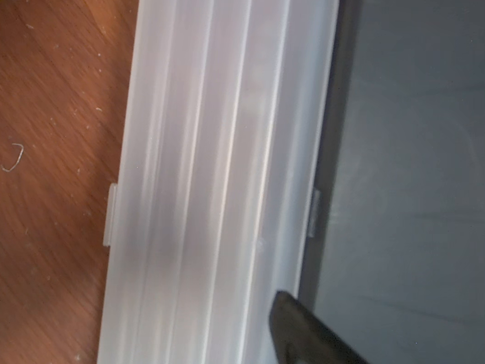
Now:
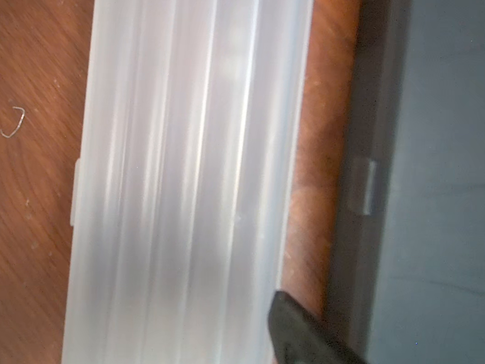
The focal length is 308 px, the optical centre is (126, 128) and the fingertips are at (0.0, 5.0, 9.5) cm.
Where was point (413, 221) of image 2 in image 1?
[349, 244]
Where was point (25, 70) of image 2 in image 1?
[23, 109]
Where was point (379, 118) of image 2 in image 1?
[325, 153]
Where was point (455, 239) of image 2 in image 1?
[384, 259]
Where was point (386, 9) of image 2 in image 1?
[337, 56]
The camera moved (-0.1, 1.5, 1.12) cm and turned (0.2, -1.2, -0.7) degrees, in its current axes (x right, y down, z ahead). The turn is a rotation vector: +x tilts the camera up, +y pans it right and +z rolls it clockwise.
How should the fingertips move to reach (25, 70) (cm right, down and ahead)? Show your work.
Match in image 1: (23, 109)
Lens distortion: small
With the camera's turn undone = (23, 109) rotated by (-0.2, 1.2, 0.7) degrees = (30, 109)
Disparity in y = 109 − 70 = 39 px
Pixels from centre = 109 − 128 = -19 px
Depth = (focal length × move down − pixels from centre × move ahead) / disparity = (308 × 1.5 − (-19) × 1.12) / 39 = (462 − (-21.28)) / 39 = 483.28 / 39 = 12.4 cm
Right of the camera = (x − centre x) × depth / focal length = (25 − 126) × 12.4 / 308 = -4.1 cm
Down from the camera = (y − centre y) × depth / focal length = (70 − 128) × 12.4 / 308 = -2.3 cm
Offset = (right, down, depth) − fingertips = (-4.1, -2.3, 12.4) − (0.0, 5.0, 9.5) = (-4.1, -7.3, 2.9) cm
Between the fingers? no
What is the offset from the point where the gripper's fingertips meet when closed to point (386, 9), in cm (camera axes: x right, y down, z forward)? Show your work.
Match in image 1: (337, 56)
Lens distortion: small
With the camera's turn undone = (337, 56) rotated by (-0.2, 1.2, 0.7) degrees = (347, 59)
Disparity in y = 59 − 9 = 50 px
Pixels from centre = 59 − 128 = -69 px
Depth = (focal length × move down − pixels from centre × move ahead) / disparity = (308 × 1.5 − (-69) × 1.12) / 50 = (462 − (-77.28)) / 50 = 539.28 / 50 = 10.8 cm
Right of the camera ≈ 9.1 cm
Down from the camera ≈ -3.9 cm
Offset = (right, down, depth) − fingertips = (9.1, -3.9, 10.8) − (0.0, 5.0, 9.5) = (9.1, -8.9, 1.3) cm
Between the fingers? no
